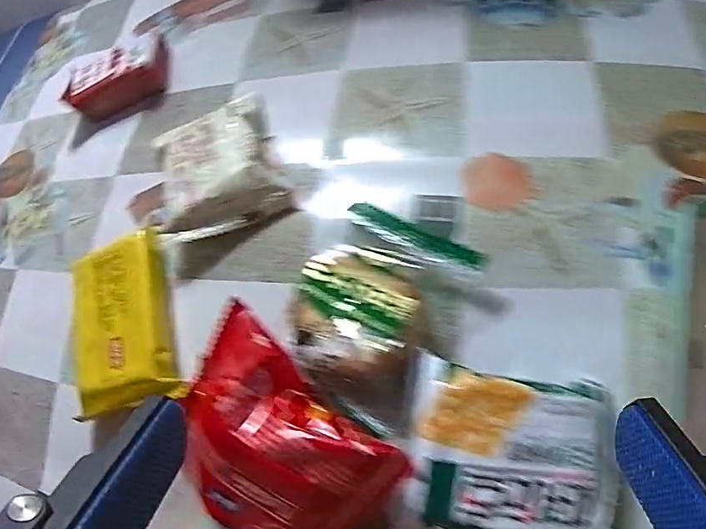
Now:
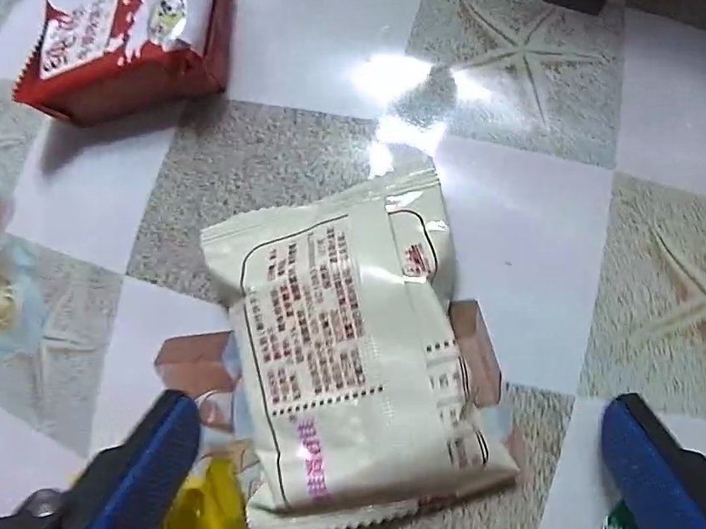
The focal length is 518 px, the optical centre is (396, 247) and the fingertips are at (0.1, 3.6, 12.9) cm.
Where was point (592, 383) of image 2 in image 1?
[330, 154]
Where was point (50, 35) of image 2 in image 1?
[76, 77]
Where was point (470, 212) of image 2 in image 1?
[273, 103]
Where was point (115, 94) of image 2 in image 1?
[113, 97]
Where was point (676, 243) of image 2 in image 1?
[378, 88]
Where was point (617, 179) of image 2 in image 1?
[344, 72]
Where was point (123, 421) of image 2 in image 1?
[108, 242]
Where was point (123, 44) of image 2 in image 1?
[115, 70]
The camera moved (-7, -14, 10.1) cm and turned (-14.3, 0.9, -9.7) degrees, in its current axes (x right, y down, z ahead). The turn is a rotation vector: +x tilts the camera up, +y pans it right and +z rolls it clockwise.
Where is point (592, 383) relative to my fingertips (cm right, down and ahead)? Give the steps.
Match in image 1: (330, 154)
Lens distortion: large, but it has little effect on this depth
Corrected for the turn = (330, 154) rotated by (14.3, -0.9, 9.7) degrees = (345, 0)
Disparity in y = 0 - 383 = -383 px
Pixels from centre = 0 - 247 = -247 px
Depth = (focal length * move down - pixels from centre * move ahead) / disparity = (518 * (-14) - (-247) * 10.1) / (-383) = (-7252 - (-2494.7)) / (-383) = -4757.3 / (-383) = 12.4 cm
Right of the camera: about 5.1 cm
Down from the camera: about 3.5 cm
From the fingertips = (right, down, depth) - fingertips = (5.1, 3.5, 12.4) - (0.1, 3.6, 12.9) = (5.0, -0.1, -0.5) cm
Would the fingertips close on that exact spot? maybe
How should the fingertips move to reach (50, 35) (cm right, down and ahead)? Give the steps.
Match in image 1: (76, 77)
Lens distortion: too large to triangulate
Depth: about 13.7 cm
Right of the camera: about -11.9 cm
Down from the camera: about -7.3 cm
From the fingertips = (right, down, depth) - fingertips = (-11.9, -7.3, 13.7) - (0.1, 3.6, 12.9) = (-12.0, -10.9, 0.8) cm
Would the fingertips close on that exact spot? no
